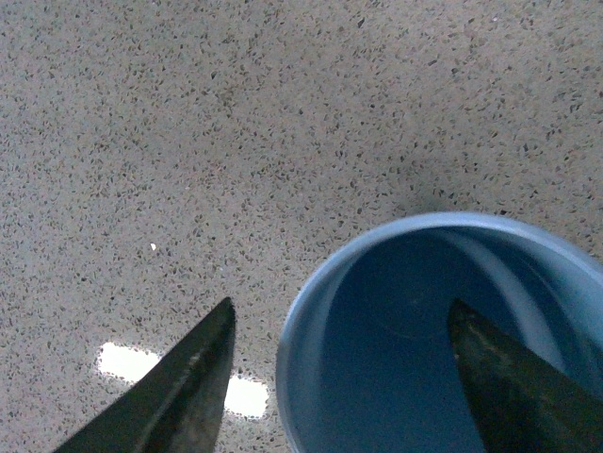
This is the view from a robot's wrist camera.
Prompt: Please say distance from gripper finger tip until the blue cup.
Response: 3.4 inches

